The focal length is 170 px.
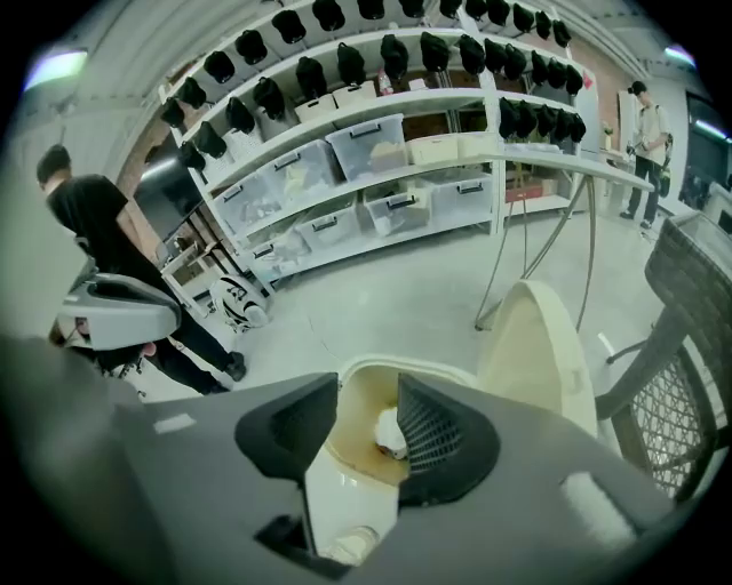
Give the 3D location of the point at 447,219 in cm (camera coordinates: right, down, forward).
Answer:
(52.9, -48.4, 106.6)

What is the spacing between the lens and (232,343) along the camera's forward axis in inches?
44.91

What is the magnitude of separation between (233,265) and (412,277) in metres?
2.048

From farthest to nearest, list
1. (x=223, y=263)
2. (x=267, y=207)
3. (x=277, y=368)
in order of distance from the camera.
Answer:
(x=223, y=263) → (x=267, y=207) → (x=277, y=368)

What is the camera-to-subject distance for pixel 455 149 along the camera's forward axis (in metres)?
0.719

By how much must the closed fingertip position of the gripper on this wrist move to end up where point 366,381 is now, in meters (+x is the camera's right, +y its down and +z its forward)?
(0.000, 0.140, 0.238)

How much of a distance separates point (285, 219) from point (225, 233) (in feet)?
1.614

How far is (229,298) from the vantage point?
1030 millimetres

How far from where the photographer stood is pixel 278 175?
0.858 meters

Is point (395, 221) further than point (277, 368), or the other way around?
point (395, 221)

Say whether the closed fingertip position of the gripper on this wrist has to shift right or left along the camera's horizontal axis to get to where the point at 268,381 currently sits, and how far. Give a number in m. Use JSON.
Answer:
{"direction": "left", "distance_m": 0.567}

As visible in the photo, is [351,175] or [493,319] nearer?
[493,319]

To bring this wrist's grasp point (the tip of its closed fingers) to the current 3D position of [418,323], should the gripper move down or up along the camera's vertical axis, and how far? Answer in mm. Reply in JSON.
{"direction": "down", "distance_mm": 108}

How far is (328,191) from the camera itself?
969mm

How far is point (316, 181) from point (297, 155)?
0.199 meters

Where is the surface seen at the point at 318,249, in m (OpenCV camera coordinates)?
(-0.380, -0.306, 1.223)

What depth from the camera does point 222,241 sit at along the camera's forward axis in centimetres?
140.8

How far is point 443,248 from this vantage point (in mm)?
1202

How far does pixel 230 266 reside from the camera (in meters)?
1.848

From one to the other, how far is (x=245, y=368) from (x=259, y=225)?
98.0 cm

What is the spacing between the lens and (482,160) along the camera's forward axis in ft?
2.570

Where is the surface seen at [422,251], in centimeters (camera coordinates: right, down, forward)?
(39.5, -29.4, 124.7)

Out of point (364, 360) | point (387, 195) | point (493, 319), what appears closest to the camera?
point (364, 360)

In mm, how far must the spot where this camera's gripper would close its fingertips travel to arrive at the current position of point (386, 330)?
757

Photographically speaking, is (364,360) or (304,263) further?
(304,263)

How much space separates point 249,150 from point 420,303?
1.388 meters

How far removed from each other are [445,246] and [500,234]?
0.469m
